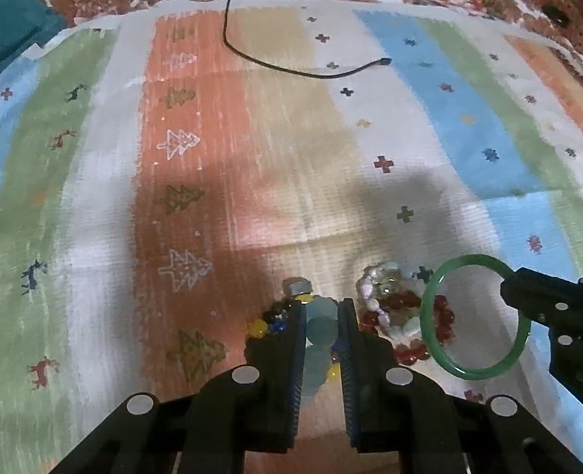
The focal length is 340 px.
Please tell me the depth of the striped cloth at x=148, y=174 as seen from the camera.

Approx. 11.5 inches.

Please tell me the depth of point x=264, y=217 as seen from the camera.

Approx. 11.1 inches.

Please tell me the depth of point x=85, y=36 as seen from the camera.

Approx. 15.3 inches.

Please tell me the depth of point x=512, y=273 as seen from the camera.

Approx. 6.8 inches.

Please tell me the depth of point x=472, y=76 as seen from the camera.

Approx. 16.5 inches.

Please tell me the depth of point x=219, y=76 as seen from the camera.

Approx. 14.1 inches.

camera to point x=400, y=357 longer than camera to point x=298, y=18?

No.

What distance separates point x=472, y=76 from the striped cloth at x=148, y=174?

Approx. 18.1 inches.

